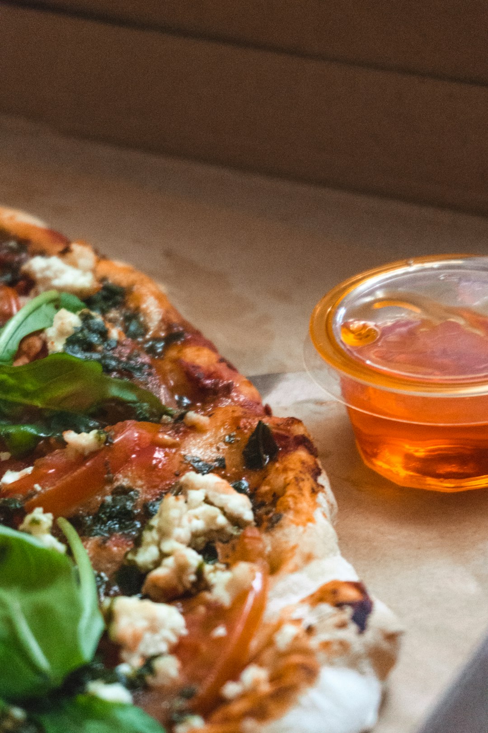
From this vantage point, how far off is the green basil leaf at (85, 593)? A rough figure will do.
29 cm.
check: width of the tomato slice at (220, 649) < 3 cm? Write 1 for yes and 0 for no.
1
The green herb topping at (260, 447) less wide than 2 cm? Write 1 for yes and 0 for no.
1
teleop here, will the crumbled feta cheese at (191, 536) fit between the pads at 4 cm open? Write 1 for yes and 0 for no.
1
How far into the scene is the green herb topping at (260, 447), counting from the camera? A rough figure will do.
34 cm.
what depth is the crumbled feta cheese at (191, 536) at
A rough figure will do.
31 cm.
